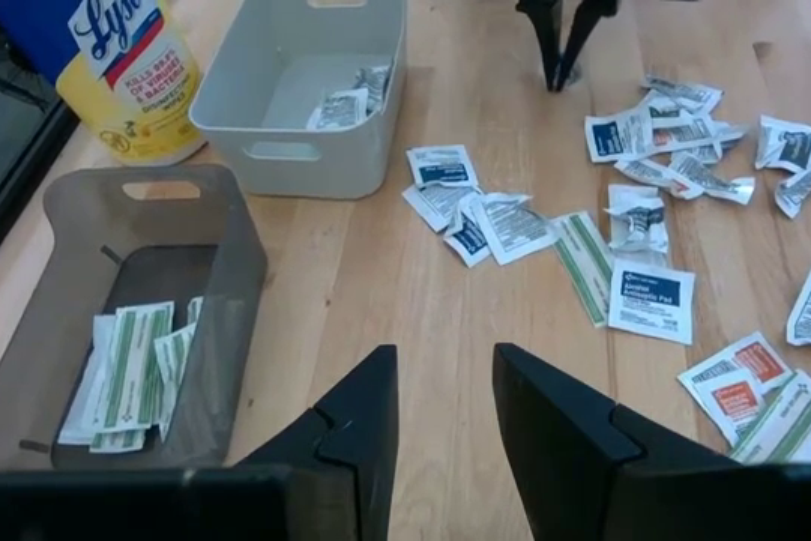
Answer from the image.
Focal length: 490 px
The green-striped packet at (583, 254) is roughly 3 centimeters across.
